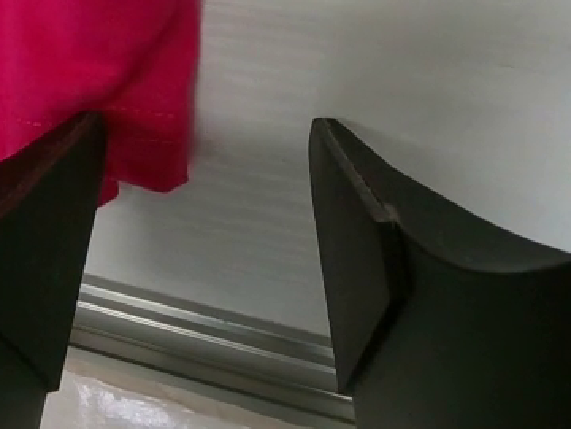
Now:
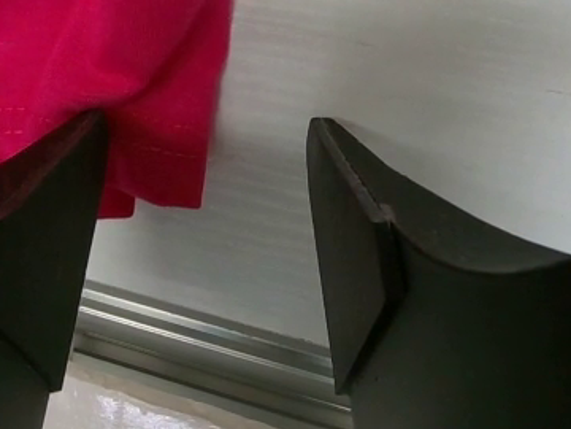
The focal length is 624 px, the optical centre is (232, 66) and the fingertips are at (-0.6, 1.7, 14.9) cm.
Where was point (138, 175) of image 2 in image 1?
[122, 165]
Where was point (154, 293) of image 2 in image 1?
[140, 283]
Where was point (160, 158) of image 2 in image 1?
[142, 145]
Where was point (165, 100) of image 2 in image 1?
[145, 90]
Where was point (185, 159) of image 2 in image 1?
[165, 146]
